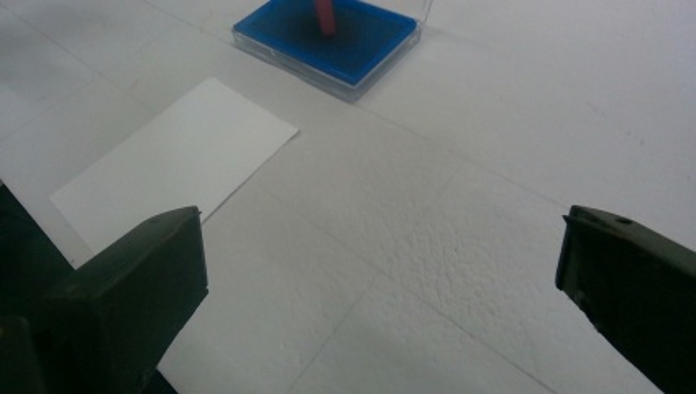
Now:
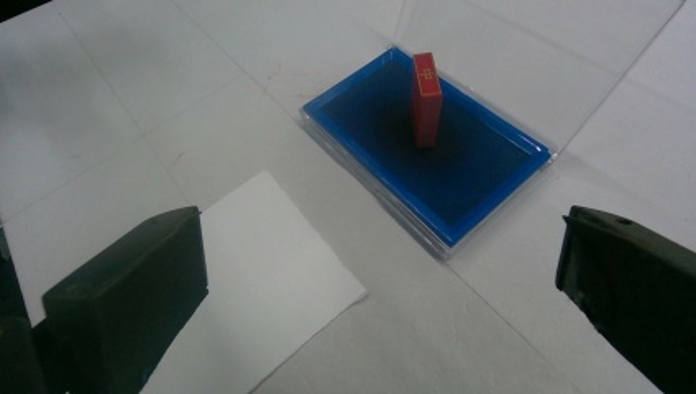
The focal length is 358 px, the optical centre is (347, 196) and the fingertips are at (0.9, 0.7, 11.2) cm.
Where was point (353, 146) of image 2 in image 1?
[278, 45]
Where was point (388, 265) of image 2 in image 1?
[312, 113]
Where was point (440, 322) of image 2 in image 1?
[355, 136]
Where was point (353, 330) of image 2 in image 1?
[293, 155]
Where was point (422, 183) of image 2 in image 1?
[329, 54]
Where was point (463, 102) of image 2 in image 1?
[349, 4]
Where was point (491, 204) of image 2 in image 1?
[379, 57]
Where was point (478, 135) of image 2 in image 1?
[365, 21]
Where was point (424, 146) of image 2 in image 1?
[328, 34]
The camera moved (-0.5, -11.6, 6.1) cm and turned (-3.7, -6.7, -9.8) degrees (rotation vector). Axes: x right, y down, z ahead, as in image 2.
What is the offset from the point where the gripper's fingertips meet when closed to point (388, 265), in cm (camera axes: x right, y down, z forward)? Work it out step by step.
Same point in image 1: (312, 113)
Lens distortion: small
With the camera's turn undone = (312, 113) rotated by (3.7, 6.7, 9.8) degrees = (370, 87)
Shift in y = 87 − 265 = -178 px
Pixels from centre = 87 − 196 = -109 px
Depth = (focal length × move down − pixels from centre × move ahead) ÷ shift = (358 × (-11.6) − (-109) × 6.1) ÷ (-178) = (-4152.8 − (-664.9)) ÷ (-178) = -3487.9 ÷ (-178) = 19.6 cm
Right of the camera = (x − centre x) × depth ÷ focal length = (388 − 347) × 19.6 ÷ 358 = 2.2 cm
Down from the camera = (y − centre y) × depth ÷ focal length = (265 − 196) × 19.6 ÷ 358 = 3.8 cm
From the fingertips = (right, down, depth) − fingertips = (2.2, 3.8, 19.6) − (0.9, 0.7, 11.2) = (1.3, 3.1, 8.4) cm
Between the fingers? no
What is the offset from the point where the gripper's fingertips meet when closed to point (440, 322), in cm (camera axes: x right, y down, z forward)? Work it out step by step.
Same point in image 1: (355, 136)
Lens distortion: small
With the camera's turn undone = (355, 136) rotated by (3.7, 6.7, 9.8) degrees = (410, 117)
Shift in y = 117 − 322 = -205 px
Pixels from centre = 117 − 196 = -79 px
Depth = (focal length × move down − pixels from centre × move ahead) ÷ shift = (358 × (-11.6) − (-79) × 6.1) ÷ (-205) = (-4152.8 − (-481.9)) ÷ (-205) = -3670.9 ÷ (-205) = 17.9 cm
Right of the camera = (x − centre x) × depth ÷ focal length = (440 − 347) × 17.9 ÷ 358 = 4.6 cm
Down from the camera = (y − centre y) × depth ÷ focal length = (322 − 196) × 17.9 ÷ 358 = 6.3 cm
From the fingertips = (right, down, depth) − fingertips = (4.6, 6.3, 17.9) − (0.9, 0.7, 11.2) = (3.7, 5.6, 6.7) cm
Between the fingers? no
